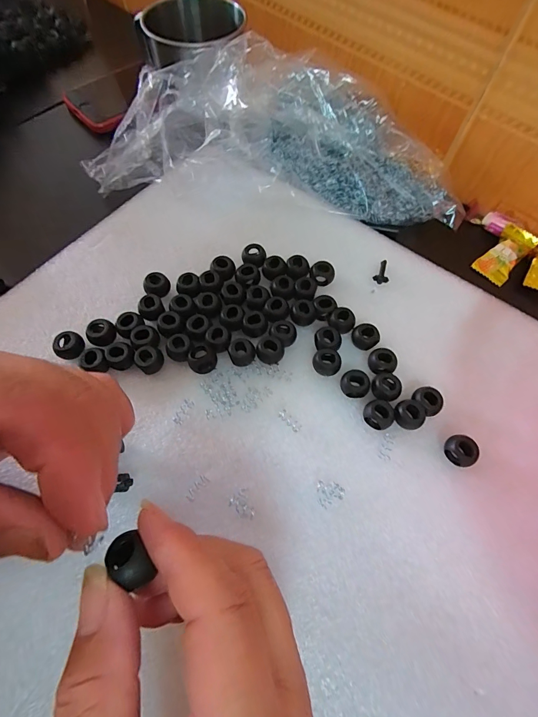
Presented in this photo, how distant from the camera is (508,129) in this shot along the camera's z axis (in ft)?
0.85

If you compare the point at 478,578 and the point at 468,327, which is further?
the point at 468,327

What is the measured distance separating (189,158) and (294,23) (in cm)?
17.5

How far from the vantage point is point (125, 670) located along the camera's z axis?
97 mm

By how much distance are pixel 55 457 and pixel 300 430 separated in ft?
0.47

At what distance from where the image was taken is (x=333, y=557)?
187 mm

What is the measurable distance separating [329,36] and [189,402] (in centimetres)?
33.4

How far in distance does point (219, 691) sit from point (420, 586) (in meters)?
0.14

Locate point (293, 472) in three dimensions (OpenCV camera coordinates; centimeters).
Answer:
(1.4, 6.6, 20.4)

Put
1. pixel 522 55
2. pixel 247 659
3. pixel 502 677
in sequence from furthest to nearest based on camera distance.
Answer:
pixel 522 55 → pixel 502 677 → pixel 247 659

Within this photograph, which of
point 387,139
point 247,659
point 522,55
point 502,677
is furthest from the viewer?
point 387,139

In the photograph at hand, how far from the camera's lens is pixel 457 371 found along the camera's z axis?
234 millimetres

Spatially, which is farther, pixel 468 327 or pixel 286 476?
pixel 468 327

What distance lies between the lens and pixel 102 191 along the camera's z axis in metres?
0.29

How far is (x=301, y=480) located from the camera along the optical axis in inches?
7.96

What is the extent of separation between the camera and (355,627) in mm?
174

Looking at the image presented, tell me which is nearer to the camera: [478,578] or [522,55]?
[478,578]

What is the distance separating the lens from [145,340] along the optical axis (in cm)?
22.0

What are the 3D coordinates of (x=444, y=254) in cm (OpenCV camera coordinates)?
(14.2, -8.4, 28.6)

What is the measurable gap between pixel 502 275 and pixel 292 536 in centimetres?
24.9

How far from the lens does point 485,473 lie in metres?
0.21

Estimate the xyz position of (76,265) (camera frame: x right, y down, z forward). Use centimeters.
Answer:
(-14.0, -6.8, 25.9)

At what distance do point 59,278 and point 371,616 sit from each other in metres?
0.28
